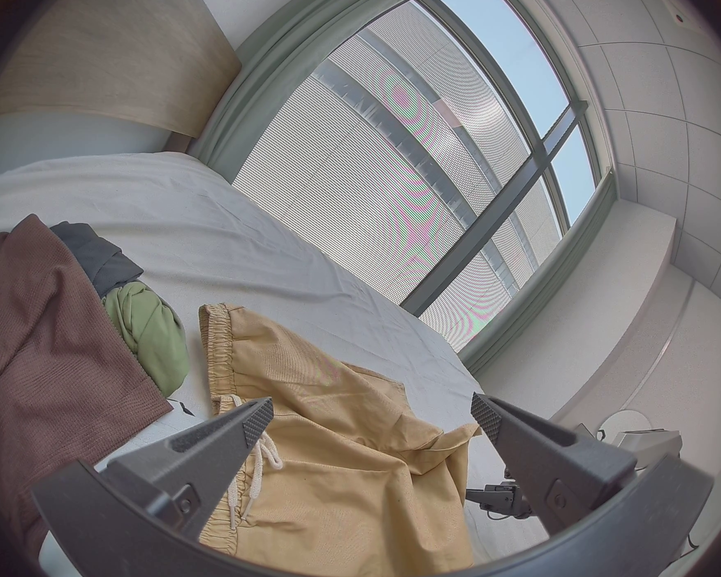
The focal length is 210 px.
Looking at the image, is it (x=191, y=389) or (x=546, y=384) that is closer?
(x=191, y=389)

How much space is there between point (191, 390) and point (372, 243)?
1175 mm

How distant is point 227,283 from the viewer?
13.84 inches

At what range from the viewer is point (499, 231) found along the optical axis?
4.461ft

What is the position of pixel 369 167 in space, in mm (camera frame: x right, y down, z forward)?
(47, -648, 1047)

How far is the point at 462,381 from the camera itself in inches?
36.21

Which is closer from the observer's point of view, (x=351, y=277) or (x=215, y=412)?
(x=215, y=412)

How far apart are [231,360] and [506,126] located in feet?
6.190

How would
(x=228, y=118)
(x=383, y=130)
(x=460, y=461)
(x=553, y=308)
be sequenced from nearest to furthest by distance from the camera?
(x=460, y=461) < (x=228, y=118) < (x=383, y=130) < (x=553, y=308)

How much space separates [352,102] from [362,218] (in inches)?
24.70

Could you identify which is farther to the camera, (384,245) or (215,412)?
(384,245)

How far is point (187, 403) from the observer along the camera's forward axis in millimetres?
161

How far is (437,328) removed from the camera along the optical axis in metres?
1.574

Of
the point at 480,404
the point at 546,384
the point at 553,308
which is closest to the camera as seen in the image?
the point at 480,404

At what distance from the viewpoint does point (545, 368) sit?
129.7 cm

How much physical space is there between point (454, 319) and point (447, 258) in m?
0.513

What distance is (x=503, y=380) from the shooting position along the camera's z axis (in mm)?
1514

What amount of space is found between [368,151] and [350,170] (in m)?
0.141

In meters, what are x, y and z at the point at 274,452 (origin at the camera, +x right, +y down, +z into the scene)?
(-0.086, 0.160, 0.167)

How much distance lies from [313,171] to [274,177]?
0.199 metres

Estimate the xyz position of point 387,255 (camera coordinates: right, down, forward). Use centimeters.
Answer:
(16.8, -20.9, 132.1)

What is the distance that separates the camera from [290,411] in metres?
0.210

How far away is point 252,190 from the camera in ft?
3.130
